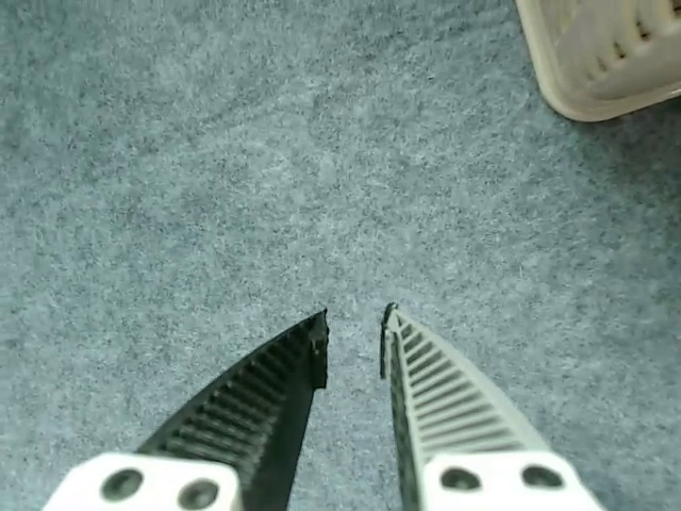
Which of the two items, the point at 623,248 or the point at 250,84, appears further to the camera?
the point at 250,84

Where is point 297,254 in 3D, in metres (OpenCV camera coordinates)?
(-0.019, -0.001, 0.213)

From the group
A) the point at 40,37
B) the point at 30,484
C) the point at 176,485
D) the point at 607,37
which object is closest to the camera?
the point at 176,485

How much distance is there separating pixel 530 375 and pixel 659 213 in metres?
0.077

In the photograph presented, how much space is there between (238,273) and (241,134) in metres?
0.062

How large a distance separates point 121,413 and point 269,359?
183mm

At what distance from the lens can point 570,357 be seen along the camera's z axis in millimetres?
189

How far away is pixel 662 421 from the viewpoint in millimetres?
184

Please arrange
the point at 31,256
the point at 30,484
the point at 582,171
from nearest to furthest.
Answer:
the point at 582,171 → the point at 31,256 → the point at 30,484

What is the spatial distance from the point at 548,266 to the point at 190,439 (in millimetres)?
147

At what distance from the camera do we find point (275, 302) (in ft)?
0.722

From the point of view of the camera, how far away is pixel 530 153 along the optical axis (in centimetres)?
17.9

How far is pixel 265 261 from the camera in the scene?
0.713 feet

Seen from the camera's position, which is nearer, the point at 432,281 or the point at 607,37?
the point at 607,37

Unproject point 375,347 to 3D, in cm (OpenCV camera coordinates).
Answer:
(1.5, 4.0, 21.0)

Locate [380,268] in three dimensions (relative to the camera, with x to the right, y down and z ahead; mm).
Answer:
(17, 5, 203)

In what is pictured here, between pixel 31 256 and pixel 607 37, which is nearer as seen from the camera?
pixel 607 37

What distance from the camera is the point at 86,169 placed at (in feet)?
0.767

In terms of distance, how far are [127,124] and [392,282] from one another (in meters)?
0.142

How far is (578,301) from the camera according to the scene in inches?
7.26

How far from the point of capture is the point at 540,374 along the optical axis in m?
0.193

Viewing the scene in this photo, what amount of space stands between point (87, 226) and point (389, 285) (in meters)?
0.154

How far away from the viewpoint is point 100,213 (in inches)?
9.31
